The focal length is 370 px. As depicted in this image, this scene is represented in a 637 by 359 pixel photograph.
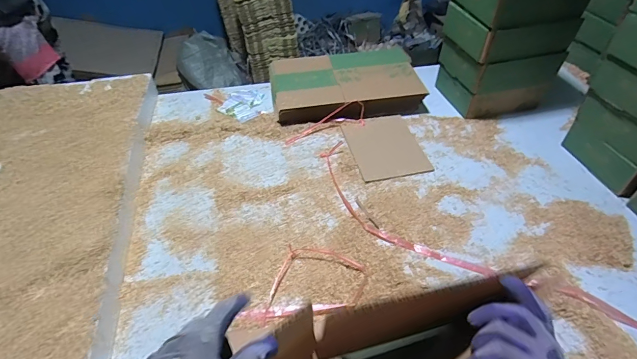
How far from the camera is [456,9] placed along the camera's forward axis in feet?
3.29

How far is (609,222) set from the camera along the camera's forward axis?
824mm

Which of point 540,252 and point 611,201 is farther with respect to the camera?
point 611,201

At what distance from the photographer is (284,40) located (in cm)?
220.9

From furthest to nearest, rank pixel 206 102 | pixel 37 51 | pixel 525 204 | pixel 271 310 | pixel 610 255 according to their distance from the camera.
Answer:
1. pixel 37 51
2. pixel 206 102
3. pixel 525 204
4. pixel 610 255
5. pixel 271 310

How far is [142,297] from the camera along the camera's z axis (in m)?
0.71

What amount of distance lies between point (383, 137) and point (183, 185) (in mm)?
549

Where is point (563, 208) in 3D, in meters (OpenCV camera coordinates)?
(0.571, 0.068, 0.860)

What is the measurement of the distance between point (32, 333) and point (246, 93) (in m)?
0.84

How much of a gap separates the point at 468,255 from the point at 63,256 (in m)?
0.80

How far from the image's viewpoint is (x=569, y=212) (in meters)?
0.85

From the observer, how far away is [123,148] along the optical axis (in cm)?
91.6

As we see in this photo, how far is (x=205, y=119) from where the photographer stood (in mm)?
1117

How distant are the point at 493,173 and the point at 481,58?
0.30 metres

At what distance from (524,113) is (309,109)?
0.67 metres

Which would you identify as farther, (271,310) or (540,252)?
(540,252)

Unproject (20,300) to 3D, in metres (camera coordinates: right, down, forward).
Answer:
(-0.510, 0.207, 0.631)

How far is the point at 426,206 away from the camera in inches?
33.83

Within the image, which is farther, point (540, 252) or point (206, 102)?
point (206, 102)

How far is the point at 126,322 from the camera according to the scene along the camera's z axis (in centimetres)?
67.9

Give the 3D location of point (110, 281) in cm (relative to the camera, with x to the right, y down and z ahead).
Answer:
(-39.0, 19.2, 69.4)

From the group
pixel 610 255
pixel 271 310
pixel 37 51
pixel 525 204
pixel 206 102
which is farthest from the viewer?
pixel 37 51

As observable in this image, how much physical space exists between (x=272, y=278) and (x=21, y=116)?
2.899ft
